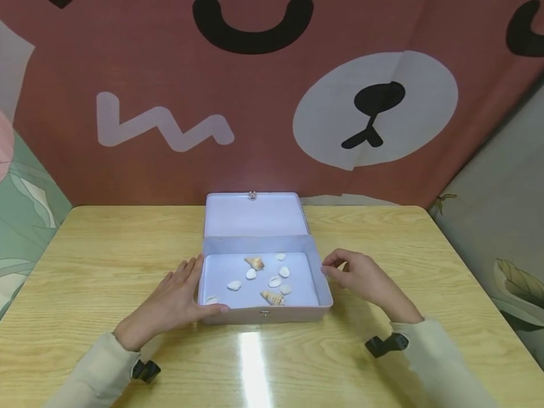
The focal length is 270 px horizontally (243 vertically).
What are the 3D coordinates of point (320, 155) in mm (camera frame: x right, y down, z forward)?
(112, -127, 646)

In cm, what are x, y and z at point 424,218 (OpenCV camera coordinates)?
(41.8, 4.3, 78.9)

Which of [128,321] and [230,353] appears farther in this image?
[230,353]

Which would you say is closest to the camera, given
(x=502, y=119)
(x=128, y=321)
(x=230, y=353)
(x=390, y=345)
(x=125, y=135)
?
(x=128, y=321)

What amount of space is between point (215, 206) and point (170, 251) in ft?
0.538

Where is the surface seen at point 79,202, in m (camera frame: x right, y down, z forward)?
(-0.531, -0.005, 0.688)

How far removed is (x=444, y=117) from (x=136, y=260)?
2.473ft

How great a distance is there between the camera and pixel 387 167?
0.699 meters

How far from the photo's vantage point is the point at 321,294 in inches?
22.78

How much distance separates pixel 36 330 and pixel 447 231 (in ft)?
3.197

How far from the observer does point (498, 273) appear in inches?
24.32

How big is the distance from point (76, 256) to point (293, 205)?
545 mm

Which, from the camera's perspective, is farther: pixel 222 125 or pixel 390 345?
pixel 222 125

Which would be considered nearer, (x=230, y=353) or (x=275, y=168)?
(x=230, y=353)

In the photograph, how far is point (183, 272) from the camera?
0.503 metres

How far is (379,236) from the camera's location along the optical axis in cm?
73.2

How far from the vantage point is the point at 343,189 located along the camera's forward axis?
741 millimetres

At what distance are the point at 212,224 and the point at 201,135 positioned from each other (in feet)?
0.738

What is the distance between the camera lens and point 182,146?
22.68 inches

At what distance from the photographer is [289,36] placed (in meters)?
0.447

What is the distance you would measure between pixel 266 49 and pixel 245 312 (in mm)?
505

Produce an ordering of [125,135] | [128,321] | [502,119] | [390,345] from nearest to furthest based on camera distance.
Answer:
[128,321] < [390,345] < [125,135] < [502,119]

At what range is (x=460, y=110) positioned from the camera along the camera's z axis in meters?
0.586
